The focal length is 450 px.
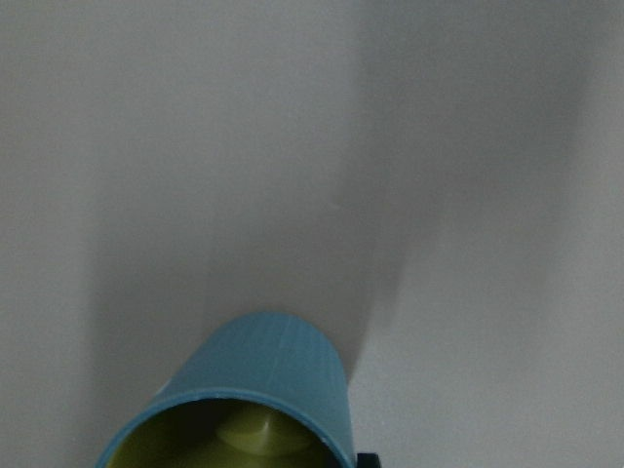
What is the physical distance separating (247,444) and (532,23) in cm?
22.5

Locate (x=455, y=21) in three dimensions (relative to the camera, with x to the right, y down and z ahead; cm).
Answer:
(6.2, -9.1, 19.5)

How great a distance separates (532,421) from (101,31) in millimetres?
275

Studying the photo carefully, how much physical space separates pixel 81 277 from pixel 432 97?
0.190 m

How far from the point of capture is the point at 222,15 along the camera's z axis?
0.203m

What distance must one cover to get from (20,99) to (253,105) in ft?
0.373

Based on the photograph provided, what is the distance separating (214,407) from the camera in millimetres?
208

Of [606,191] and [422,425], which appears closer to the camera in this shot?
[606,191]

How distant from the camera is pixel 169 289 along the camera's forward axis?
8.80 inches

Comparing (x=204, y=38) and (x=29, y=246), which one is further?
(x=29, y=246)

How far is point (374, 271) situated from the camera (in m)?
0.213

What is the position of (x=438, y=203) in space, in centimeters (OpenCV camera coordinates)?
(5.7, -1.3, 20.6)

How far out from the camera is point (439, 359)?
216 millimetres

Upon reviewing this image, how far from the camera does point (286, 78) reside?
0.204m

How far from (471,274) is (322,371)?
86mm

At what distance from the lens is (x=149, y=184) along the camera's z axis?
0.711ft

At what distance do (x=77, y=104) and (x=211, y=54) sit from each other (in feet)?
0.227

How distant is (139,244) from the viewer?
221 millimetres

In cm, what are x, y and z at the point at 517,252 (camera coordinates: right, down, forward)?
(9.3, 0.9, 20.6)

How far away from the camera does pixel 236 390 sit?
12.9 centimetres
